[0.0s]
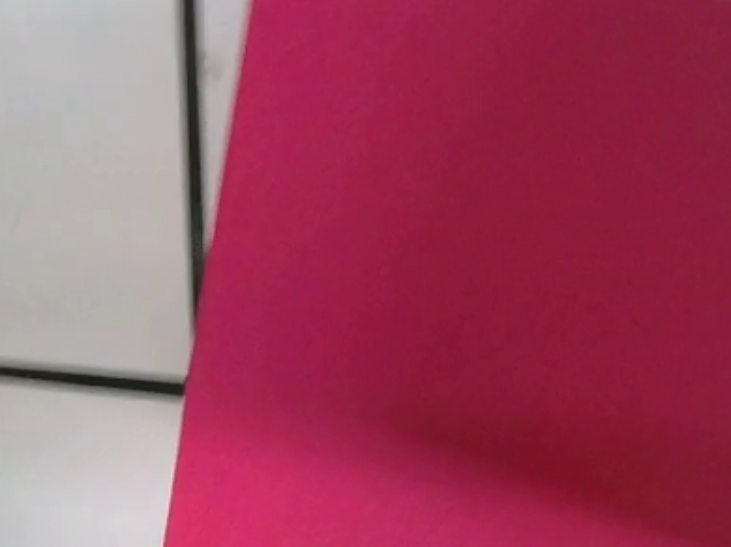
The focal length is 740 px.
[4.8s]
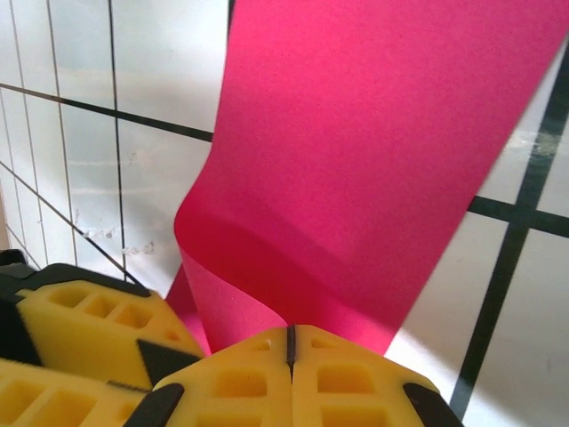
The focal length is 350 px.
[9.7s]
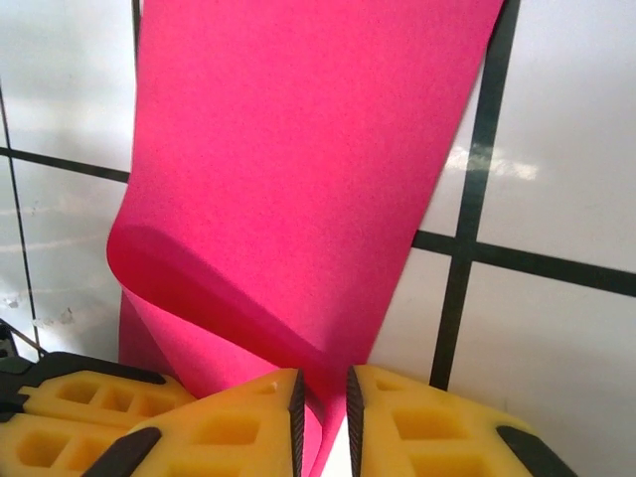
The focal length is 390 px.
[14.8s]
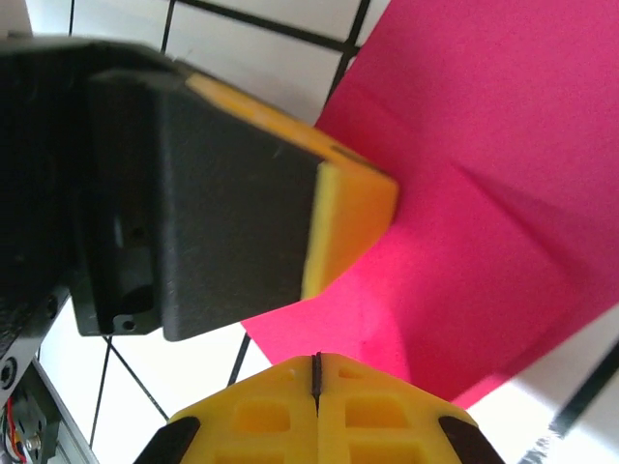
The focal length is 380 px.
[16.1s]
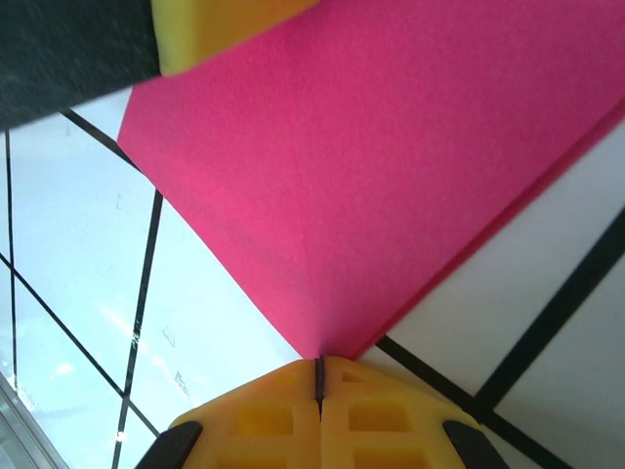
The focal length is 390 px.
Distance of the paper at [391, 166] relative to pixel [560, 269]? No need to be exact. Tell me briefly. It comes to 34mm.
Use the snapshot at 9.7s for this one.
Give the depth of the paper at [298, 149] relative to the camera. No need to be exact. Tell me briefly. Close to 91mm.
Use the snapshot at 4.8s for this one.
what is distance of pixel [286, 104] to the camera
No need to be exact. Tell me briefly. About 111mm from the camera.
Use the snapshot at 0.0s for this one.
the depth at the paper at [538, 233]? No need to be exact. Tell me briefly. About 109mm.
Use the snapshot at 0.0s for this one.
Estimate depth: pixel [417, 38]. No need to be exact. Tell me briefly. Around 113mm.
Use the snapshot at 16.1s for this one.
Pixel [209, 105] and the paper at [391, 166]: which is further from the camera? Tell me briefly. Pixel [209, 105] sits farther back.
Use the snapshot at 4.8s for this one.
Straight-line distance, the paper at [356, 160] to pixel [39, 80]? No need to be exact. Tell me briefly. It comes to 303mm.
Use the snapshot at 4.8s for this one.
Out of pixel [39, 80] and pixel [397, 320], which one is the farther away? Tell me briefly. It would be pixel [39, 80].
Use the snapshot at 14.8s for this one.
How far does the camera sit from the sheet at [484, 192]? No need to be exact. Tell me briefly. It's 100mm away.
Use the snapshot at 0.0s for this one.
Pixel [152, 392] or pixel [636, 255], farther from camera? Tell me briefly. Pixel [152, 392] sits farther back.
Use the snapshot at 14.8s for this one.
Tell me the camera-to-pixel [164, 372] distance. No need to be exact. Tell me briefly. It's about 204mm away.
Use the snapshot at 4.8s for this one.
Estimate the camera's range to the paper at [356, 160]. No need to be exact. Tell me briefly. That's 98mm.
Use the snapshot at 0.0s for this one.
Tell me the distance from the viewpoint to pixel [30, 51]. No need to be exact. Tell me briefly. The camera is 137mm from pixel [30, 51].
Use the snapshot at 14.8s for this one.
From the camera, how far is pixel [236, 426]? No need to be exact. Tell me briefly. Depth: 63mm.
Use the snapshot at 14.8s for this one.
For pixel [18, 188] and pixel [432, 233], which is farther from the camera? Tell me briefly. Pixel [432, 233], I'd say.
